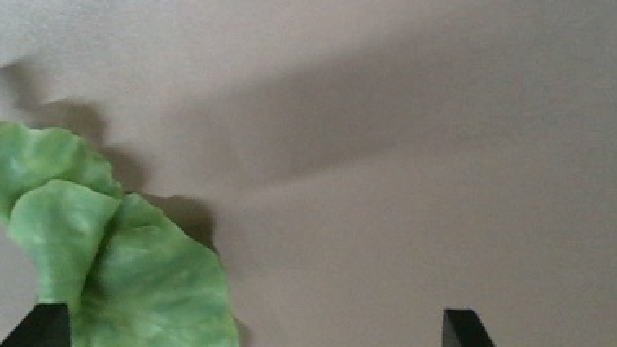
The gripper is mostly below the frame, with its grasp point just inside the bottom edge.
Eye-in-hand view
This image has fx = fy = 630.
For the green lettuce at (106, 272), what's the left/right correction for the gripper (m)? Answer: From here, 0.053 meters to the left.
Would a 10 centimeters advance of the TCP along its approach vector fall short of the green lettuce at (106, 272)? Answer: no
